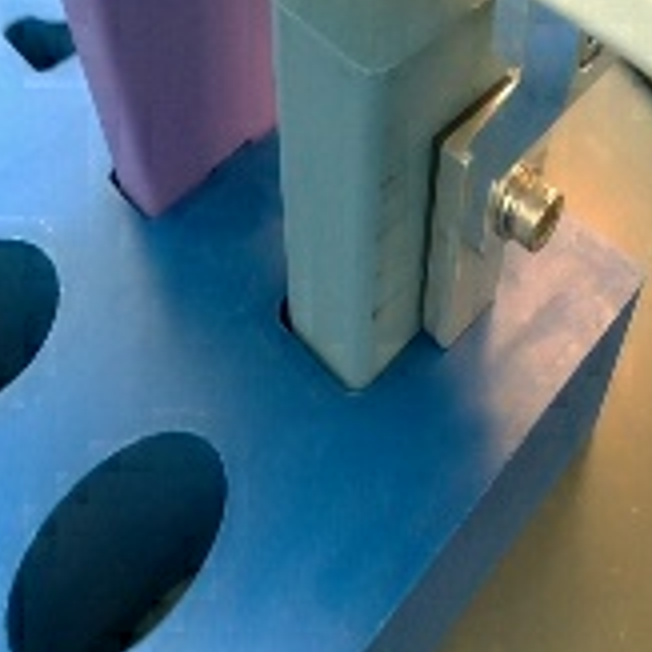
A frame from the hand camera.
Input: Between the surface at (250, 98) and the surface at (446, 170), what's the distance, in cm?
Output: 7.9 cm
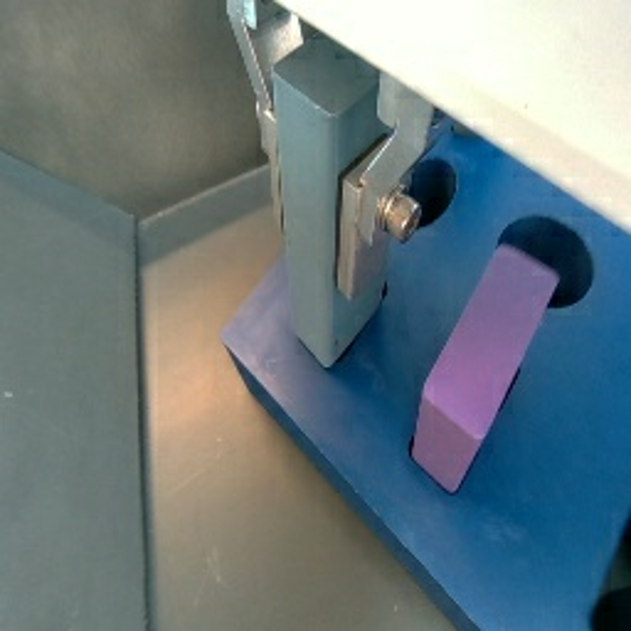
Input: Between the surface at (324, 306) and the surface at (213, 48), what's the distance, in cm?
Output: 19.9 cm
